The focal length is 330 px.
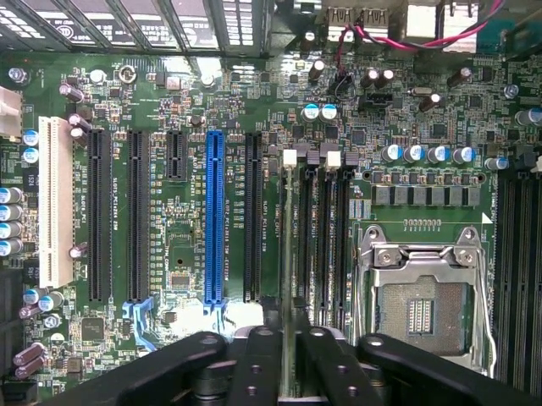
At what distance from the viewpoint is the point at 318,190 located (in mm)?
183

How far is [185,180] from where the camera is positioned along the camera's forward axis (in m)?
0.179

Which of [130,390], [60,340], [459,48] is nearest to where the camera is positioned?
[130,390]

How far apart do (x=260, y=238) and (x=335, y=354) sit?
0.316 ft

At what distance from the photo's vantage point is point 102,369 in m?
0.182

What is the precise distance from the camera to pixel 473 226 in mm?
189

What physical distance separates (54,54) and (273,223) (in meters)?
0.148

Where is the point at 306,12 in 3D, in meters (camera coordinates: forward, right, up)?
(0.159, 0.018, 0.094)

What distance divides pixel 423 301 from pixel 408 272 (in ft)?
0.069

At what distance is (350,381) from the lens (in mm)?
77

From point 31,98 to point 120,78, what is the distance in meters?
0.048

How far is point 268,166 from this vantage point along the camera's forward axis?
18.2cm

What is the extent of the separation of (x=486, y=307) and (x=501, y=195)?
64 mm

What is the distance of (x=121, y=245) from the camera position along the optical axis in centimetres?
18.1

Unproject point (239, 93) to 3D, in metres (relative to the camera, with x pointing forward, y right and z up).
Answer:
(0.181, -0.017, 0.062)

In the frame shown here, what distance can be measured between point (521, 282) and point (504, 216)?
3.9 cm

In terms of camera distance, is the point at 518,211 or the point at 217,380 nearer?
the point at 217,380

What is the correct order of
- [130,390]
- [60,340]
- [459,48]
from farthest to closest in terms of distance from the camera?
[60,340]
[459,48]
[130,390]

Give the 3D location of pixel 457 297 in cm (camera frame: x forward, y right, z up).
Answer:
(18.7, 10.6, -5.1)

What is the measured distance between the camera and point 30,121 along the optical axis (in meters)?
0.176

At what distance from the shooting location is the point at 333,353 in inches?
3.67

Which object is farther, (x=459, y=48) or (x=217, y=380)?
(x=459, y=48)
